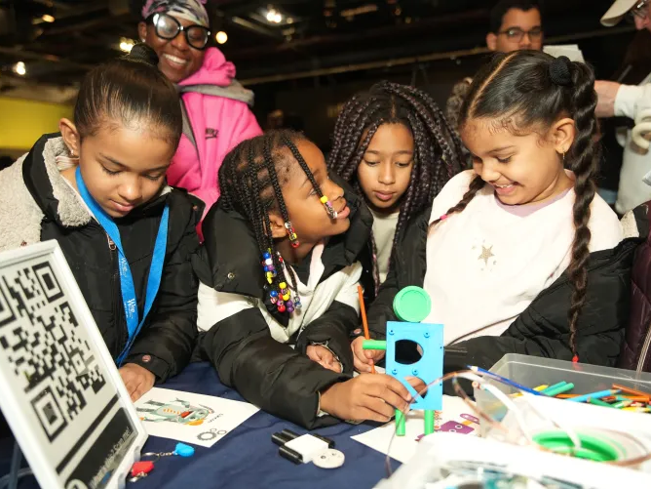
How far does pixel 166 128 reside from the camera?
1.28m

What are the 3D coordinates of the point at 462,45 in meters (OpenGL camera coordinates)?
(1.43, 2.08, -5.74)

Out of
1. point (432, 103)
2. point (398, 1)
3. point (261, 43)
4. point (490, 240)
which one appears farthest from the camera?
point (261, 43)

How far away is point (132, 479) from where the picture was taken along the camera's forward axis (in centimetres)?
88

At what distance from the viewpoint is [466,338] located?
138 centimetres

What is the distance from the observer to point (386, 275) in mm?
1744

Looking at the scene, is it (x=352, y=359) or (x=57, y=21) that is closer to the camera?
(x=352, y=359)

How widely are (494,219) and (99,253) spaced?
3.27 feet

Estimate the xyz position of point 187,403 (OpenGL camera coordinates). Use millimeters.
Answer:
(-290, -335, -1167)

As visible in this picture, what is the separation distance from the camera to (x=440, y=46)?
588 cm

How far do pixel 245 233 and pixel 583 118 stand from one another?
864 mm

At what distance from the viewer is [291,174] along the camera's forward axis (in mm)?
1441

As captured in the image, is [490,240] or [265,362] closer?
[265,362]

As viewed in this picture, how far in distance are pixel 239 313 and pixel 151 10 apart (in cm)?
133

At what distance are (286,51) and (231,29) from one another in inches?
38.6

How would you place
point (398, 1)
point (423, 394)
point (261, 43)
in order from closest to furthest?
point (423, 394), point (398, 1), point (261, 43)

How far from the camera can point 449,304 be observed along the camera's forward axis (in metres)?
1.41

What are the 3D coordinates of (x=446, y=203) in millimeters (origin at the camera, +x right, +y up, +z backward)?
(344, 116, -1554)

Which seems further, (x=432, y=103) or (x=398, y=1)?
(x=398, y=1)

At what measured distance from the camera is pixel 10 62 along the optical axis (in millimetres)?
6854

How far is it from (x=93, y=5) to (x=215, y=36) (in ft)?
11.5

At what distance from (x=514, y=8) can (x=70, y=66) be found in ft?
21.2

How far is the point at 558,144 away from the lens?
1291mm
